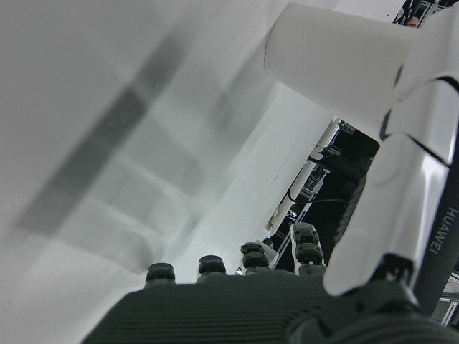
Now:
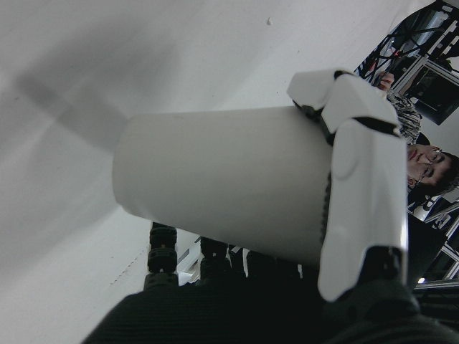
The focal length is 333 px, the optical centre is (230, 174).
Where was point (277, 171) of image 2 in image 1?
out of view
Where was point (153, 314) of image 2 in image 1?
on the gripper
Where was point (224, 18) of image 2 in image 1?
out of view
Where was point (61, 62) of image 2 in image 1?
out of view
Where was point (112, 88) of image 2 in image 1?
out of view
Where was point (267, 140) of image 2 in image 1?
out of view
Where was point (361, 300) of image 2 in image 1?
on the gripper
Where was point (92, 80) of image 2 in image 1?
out of view
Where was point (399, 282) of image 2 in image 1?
on the gripper
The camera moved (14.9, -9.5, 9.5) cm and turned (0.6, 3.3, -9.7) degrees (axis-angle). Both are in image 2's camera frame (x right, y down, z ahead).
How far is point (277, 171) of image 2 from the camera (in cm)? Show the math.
In image 1: out of view, so can't triangulate
Depth by eye ≈ 10.7 cm
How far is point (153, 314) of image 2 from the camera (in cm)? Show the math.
In image 1: it moves with the camera, so can't triangulate
Depth by eye ≈ 8.6 cm
